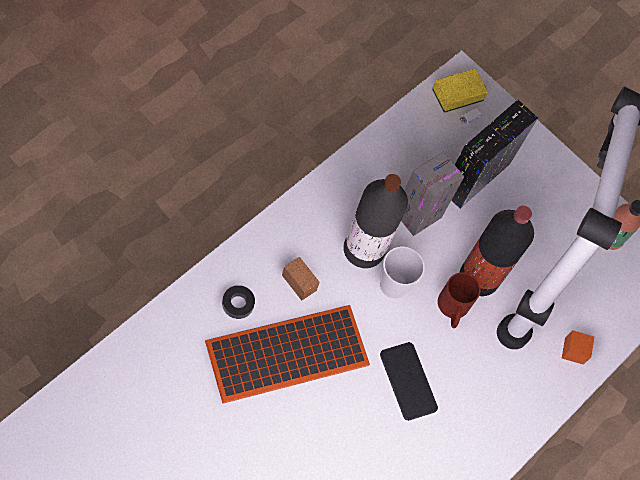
Range to the bottle at <375, 222>?
=> ~2.17 metres
I need the actual distance from point <358, 247> to the mug at <458, 296>, not the on-screen one.
=> ~0.24 metres
In this photo, does the mug at <458, 296> lie less than 1 metre from the point the shot was taken from?
=> No
Give the depth of the box at <492, 150> relative to the camera.
=> ~2.28 metres
Distance from the box at <492, 150> to point <464, 289>?
=> ~0.29 metres
